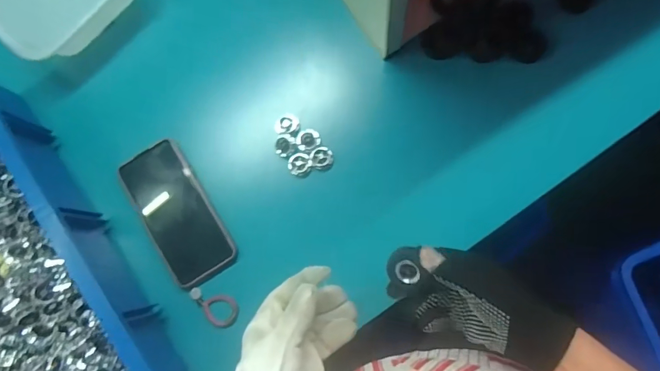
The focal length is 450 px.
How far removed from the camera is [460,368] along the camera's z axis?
0.373 m

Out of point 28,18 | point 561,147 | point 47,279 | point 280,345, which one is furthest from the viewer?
point 28,18

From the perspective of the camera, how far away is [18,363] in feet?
1.450

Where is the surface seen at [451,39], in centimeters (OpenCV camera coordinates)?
(14.9, -17.9, 54.9)

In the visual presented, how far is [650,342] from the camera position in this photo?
847mm

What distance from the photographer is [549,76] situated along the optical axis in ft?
1.736

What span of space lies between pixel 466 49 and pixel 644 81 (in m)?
0.209

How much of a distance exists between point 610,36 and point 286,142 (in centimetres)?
41.0

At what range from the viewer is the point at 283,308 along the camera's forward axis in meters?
0.395

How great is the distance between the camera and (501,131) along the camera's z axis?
54.1cm

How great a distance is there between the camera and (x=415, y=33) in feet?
1.810

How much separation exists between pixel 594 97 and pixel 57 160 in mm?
668

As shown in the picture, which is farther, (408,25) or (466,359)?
(408,25)

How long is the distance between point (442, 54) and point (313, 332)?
1.196ft

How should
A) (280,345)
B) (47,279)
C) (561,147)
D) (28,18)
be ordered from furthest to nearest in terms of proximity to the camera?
(28,18)
(561,147)
(47,279)
(280,345)

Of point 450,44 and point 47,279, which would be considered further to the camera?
point 450,44

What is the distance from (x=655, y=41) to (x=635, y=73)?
4.8cm

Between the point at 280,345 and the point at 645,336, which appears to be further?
the point at 645,336

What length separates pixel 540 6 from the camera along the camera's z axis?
1.771 feet

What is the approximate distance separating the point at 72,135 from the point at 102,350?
0.957 feet

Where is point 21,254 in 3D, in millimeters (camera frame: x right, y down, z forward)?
(-337, 75, 490)

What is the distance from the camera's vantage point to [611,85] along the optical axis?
0.526 metres

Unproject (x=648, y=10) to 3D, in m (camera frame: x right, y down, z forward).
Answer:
(0.384, -0.211, 0.540)
